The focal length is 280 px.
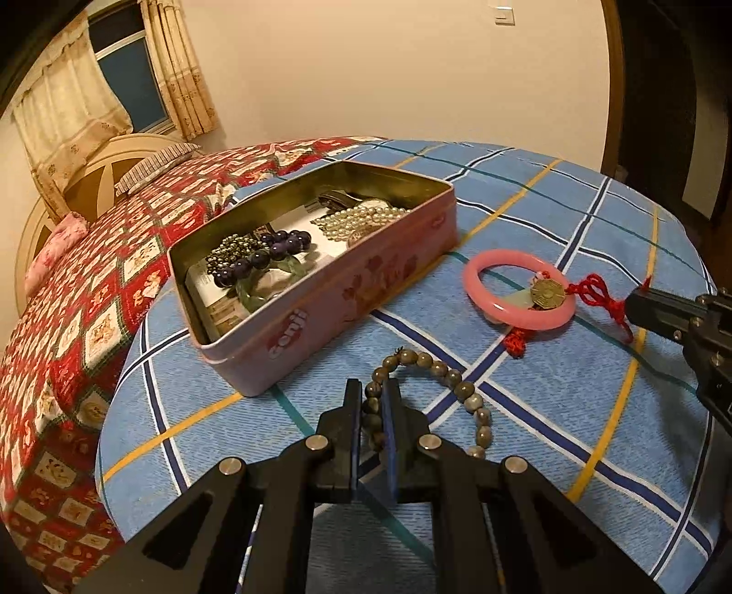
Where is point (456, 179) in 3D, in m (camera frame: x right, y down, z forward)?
(0.101, -0.155, 0.286)

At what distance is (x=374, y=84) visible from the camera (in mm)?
1151

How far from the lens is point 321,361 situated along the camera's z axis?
159mm

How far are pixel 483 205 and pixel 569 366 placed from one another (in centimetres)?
17.9

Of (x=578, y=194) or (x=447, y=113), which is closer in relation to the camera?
(x=578, y=194)

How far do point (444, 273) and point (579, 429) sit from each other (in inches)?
5.26

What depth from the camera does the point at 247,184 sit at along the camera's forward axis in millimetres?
411

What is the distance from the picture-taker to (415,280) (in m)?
0.192

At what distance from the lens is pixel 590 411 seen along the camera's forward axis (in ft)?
0.343

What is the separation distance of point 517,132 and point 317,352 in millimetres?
1317

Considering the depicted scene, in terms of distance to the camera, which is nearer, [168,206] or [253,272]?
[253,272]

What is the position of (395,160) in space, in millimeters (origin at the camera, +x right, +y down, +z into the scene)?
(36, -209, 340)

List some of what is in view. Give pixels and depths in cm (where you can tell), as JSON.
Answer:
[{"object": "blue checked cloth", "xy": [549, 411], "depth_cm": 11.3}, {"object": "red patterned quilt", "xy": [92, 297]}, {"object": "pink tin box", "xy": [343, 292], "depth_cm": 15.5}, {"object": "brown wooden bead bracelet", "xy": [465, 390]}, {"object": "green bangle", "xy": [274, 280]}]

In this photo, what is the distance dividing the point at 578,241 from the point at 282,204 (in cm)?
28.0

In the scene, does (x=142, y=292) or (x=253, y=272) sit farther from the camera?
(x=142, y=292)

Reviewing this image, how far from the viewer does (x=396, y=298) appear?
0.599ft

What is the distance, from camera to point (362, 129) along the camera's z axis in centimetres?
144.5

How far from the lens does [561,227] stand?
204 millimetres
